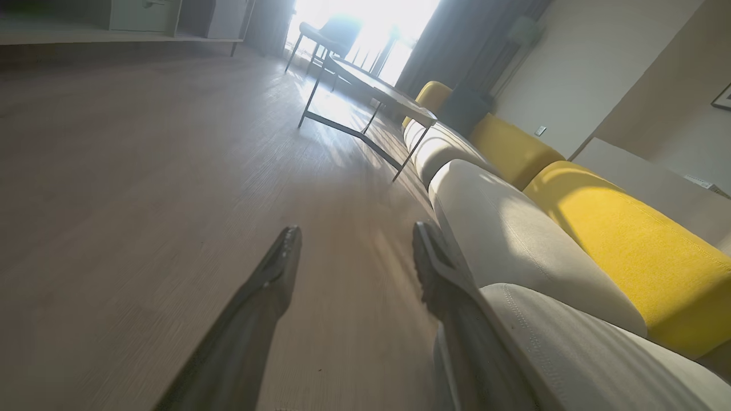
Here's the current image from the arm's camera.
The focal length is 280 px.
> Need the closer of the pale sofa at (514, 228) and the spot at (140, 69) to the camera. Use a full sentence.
The pale sofa at (514, 228) and the spot at (140, 69) differ in depth, and the closer of them is the pale sofa at (514, 228).
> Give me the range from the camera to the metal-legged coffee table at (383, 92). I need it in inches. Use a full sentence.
The estimated depth of the metal-legged coffee table at (383, 92) from the camera is 62.3in.
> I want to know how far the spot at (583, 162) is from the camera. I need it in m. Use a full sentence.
The range from the camera to the spot at (583, 162) is 2.002m.
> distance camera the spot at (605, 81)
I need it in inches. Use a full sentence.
Relative to the camera, the spot at (605, 81) sits at a depth of 86.2in.
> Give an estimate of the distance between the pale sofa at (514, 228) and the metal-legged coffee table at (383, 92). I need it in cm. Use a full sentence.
The straight-line distance between the pale sofa at (514, 228) and the metal-legged coffee table at (383, 92) is 99.8cm.
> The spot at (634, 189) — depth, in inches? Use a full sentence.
The camera is separated from the spot at (634, 189) by 65.0in.
